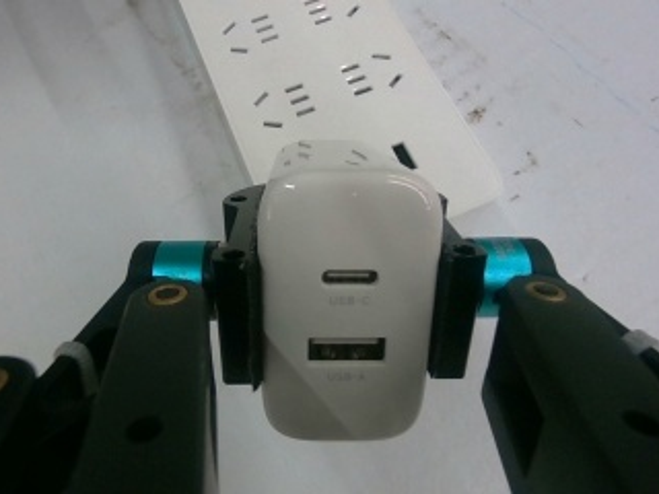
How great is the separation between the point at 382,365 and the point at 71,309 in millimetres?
147

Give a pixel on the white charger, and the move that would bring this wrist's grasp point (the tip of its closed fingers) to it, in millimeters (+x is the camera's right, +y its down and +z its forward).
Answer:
(349, 295), offset (4, 3, -25)

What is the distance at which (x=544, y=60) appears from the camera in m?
0.23

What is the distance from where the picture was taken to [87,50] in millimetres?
229

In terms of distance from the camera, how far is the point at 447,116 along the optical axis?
0.18 metres

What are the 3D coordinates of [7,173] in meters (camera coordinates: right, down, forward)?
(-0.154, -0.035, 0.201)

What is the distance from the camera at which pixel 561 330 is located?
0.228 ft

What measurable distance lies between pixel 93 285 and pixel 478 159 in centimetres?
16.4

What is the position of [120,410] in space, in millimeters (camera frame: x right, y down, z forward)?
(-25, 19, 51)

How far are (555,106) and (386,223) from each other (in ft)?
0.58

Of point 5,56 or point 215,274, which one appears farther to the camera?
point 5,56

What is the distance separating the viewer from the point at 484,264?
0.09 metres

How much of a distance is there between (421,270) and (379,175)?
0.02m

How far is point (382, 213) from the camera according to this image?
0.08 m

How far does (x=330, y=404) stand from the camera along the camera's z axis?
0.10 metres

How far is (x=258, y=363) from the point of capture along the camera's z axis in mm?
93

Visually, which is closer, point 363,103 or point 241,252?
point 241,252

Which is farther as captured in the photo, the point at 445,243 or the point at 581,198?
the point at 581,198
